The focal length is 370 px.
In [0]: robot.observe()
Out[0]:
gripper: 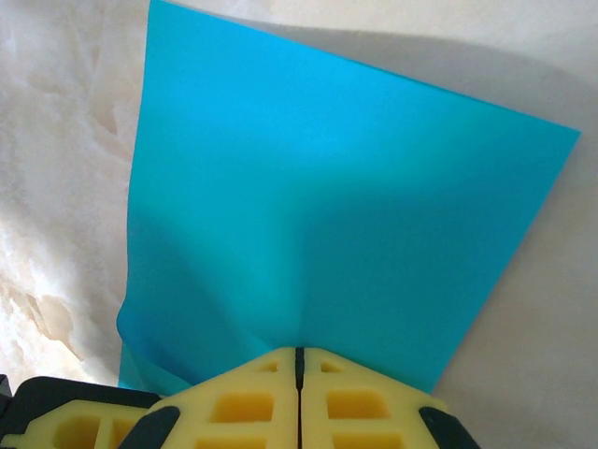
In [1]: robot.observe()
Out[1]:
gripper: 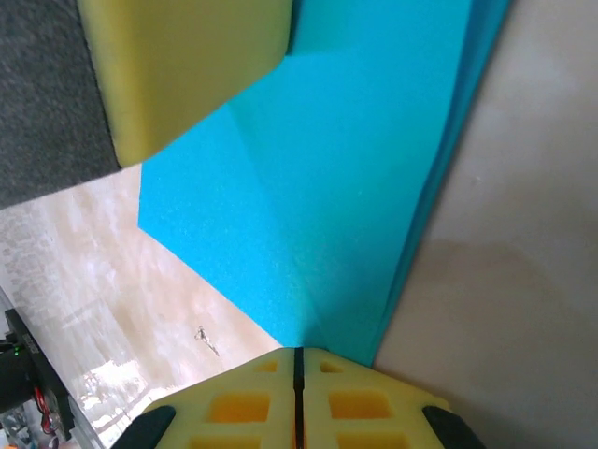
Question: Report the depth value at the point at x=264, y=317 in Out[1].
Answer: Approx. 0.101 meters.

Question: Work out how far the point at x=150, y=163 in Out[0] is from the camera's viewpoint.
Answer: Approx. 0.106 meters.

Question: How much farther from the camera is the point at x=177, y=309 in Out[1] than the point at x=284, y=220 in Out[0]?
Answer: 0.054 meters.

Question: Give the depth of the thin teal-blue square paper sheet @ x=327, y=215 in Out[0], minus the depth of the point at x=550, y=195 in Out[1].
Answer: 0.029 meters.

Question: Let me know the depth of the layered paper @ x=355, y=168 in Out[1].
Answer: Approx. 0.070 meters.

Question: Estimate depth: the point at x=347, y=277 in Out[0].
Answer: Approx. 0.081 meters.

